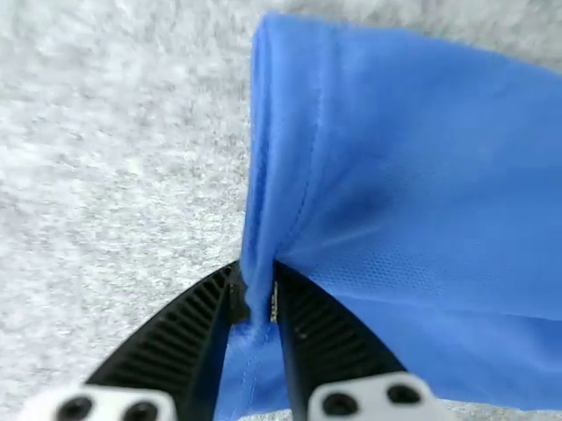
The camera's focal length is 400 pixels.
Input: what is distance of pixel <212, 29> to the camera
Measure in centimetres. Number only.
Output: 13
Input: Distance from pixel <177, 113> to pixel <23, 53>, in centimetres? Number only.
Output: 5
Input: How much farther off is pixel <97, 153> than pixel <66, 396>, in centimetres? Number only.
Output: 8
Input: I'd like the distance from the camera to pixel <23, 53>. Measure in centimetres. Number only.
Output: 13
